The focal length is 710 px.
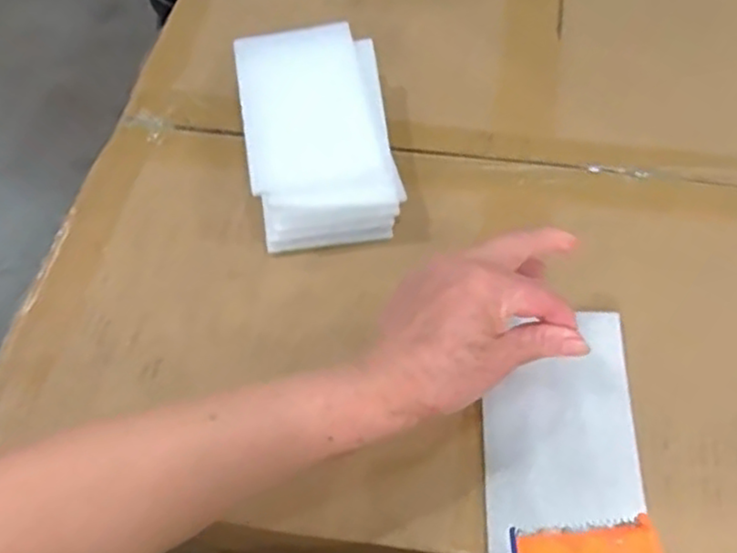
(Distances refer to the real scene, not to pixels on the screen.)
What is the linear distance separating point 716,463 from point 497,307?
15.4 cm

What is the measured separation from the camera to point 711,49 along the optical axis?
1.776 ft

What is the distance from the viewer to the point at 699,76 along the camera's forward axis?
0.53 meters

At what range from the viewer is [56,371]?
1.373 ft

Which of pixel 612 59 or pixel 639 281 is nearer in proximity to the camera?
pixel 639 281

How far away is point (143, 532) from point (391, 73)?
1.222 feet

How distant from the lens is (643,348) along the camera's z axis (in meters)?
0.41

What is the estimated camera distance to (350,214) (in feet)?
1.42

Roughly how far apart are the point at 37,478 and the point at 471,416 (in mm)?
212

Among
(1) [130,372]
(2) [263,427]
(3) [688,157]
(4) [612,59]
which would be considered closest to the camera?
(2) [263,427]

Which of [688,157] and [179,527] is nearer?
[179,527]

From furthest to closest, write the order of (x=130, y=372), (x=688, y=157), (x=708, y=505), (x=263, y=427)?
(x=688, y=157) → (x=130, y=372) → (x=708, y=505) → (x=263, y=427)

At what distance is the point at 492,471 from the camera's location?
364 millimetres

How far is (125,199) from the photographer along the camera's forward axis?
488 millimetres

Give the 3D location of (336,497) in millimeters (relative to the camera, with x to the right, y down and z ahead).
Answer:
(-16, 115, 367)

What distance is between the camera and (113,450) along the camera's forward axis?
279mm

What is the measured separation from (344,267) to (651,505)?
22.2 centimetres

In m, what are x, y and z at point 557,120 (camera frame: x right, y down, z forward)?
(0.136, -0.112, 0.510)

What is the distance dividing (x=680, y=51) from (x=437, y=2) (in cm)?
19.5

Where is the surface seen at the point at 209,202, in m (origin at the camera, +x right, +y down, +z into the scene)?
(-0.105, -0.049, 0.484)

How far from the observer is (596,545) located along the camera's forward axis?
0.27 metres

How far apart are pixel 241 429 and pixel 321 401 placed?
3.4 cm

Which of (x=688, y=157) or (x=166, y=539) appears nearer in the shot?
(x=166, y=539)
